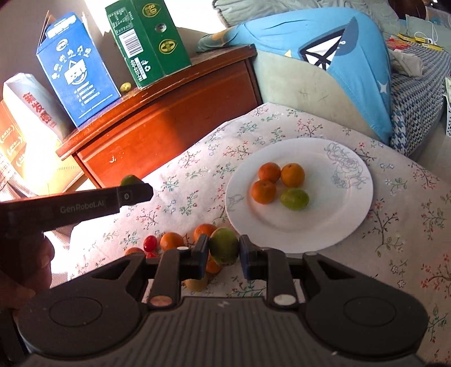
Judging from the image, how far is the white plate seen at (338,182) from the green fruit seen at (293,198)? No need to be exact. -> 8 centimeters
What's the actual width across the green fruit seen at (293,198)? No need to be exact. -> 3 centimeters
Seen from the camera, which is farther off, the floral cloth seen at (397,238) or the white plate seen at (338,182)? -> the white plate
